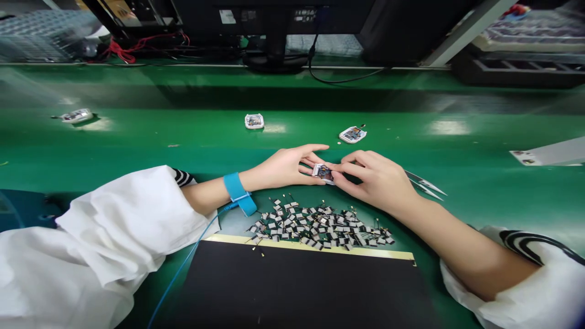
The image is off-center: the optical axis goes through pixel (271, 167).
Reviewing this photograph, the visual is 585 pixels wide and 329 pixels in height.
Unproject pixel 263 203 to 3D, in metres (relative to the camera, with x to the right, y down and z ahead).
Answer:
(-0.012, 0.070, 0.208)

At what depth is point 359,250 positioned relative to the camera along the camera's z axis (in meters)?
0.173

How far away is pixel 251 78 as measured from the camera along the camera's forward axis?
0.473 metres

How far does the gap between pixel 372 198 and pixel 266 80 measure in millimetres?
550

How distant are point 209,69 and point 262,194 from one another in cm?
55.0

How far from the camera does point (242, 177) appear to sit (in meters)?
0.182

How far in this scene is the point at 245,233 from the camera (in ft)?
0.597

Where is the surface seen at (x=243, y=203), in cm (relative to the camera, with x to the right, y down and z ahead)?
(-3.7, 6.3, 18.4)

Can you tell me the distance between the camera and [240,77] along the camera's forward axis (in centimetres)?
47.5

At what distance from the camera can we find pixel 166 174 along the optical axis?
0.478ft

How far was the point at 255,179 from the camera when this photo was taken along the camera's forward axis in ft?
0.595

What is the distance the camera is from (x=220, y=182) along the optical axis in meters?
0.173

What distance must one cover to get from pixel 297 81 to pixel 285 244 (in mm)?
591

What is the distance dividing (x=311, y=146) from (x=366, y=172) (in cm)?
8.1

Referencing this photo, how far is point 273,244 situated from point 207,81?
673 mm

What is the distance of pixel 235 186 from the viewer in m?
0.172

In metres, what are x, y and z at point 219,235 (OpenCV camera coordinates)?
(-0.067, 0.117, 0.181)
